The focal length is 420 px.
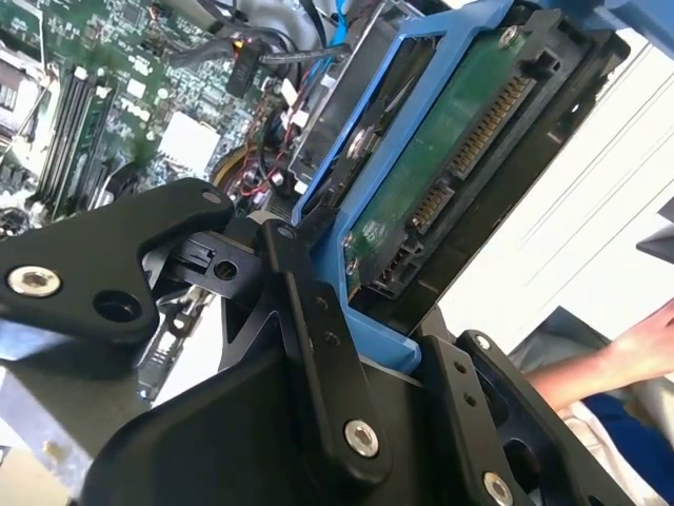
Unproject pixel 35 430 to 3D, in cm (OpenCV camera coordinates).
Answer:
(-4.4, 2.7, 6.1)

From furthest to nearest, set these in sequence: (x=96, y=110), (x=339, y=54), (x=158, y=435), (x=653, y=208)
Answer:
(x=653, y=208)
(x=96, y=110)
(x=339, y=54)
(x=158, y=435)

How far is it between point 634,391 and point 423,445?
4.061 feet

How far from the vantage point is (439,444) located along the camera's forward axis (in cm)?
8.1

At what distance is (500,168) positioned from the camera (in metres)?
0.102

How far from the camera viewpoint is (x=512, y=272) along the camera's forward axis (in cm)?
51.7

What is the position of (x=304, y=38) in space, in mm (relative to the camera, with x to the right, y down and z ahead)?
(-27, -191, 374)

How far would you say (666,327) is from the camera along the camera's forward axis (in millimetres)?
695

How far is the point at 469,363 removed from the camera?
10.4 cm

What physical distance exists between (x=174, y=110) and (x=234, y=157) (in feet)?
0.319

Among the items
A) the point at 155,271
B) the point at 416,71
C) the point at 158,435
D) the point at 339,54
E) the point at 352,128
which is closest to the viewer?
the point at 158,435

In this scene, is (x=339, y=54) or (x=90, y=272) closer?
(x=90, y=272)

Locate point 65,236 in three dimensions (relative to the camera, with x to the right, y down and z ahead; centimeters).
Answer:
(-4.9, -0.3, 7.5)

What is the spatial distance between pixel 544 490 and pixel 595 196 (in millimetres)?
467

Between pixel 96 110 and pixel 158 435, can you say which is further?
pixel 96 110

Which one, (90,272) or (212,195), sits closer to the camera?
(90,272)

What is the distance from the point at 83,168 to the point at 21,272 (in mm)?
416

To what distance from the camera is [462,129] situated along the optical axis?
10.4cm

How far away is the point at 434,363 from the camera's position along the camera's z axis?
10.0cm

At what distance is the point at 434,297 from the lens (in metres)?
0.114

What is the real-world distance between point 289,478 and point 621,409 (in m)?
1.142

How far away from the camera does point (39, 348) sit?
0.061m
